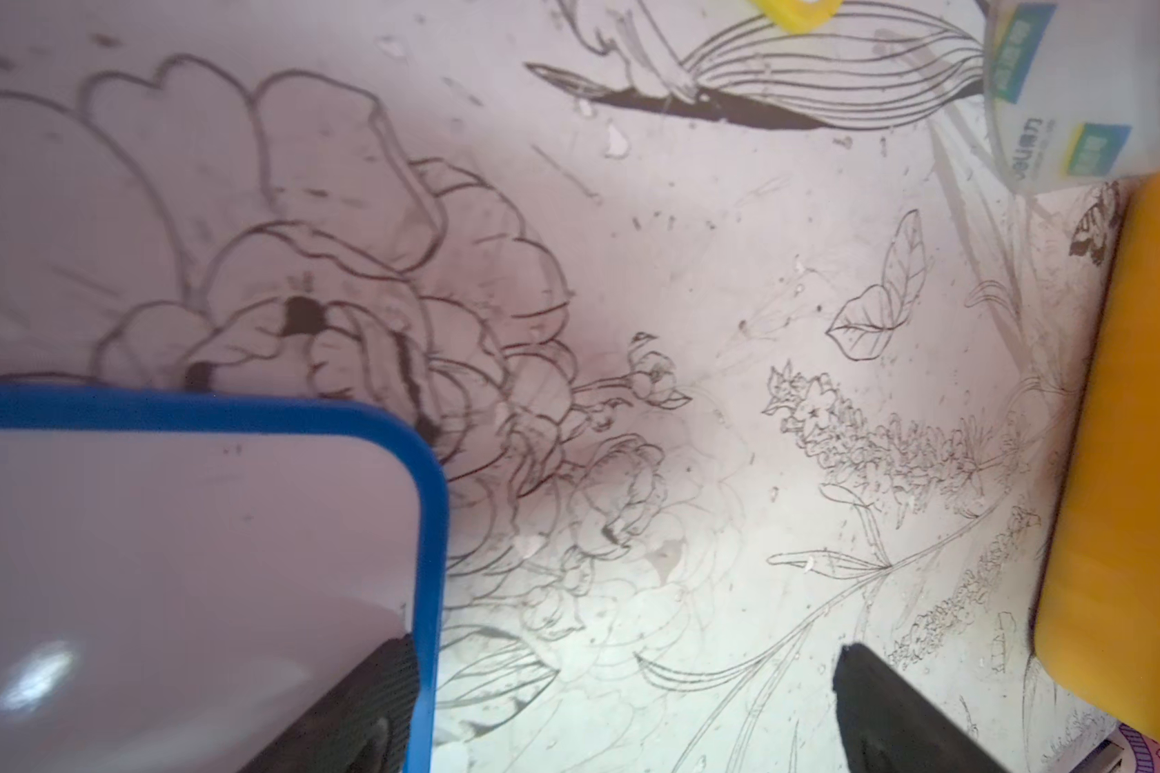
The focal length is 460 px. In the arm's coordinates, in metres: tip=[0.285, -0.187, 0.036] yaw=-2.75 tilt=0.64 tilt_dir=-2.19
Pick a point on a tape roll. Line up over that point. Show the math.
Tape roll: at (1097, 70)
Going straight down, the gripper lands at: (566, 599)
Offset right in the picture ≈ 0.195 m
Offset up in the picture ≈ 0.150 m
Picture right, in the arm's axes = (cos(yaw), sin(yaw)) = (cos(-2.75), sin(-2.75)) = (-0.924, -0.382)
Picture up, in the arm's axes = (-sin(yaw), cos(yaw)) = (0.382, -0.924)
Move = offset right * picture right + offset up * picture up = 0.195 * (-0.924, -0.382) + 0.150 * (0.382, -0.924) = (-0.123, -0.213) m
New position = tip + move = (0.285, -0.187) + (-0.123, -0.213) = (0.162, -0.400) m
Distance to move = sqrt((-0.123)^2 + (-0.213)^2) = 0.246 m
Lined up to begin with (within 0.02 m)? 0.246 >= 0.02, so no
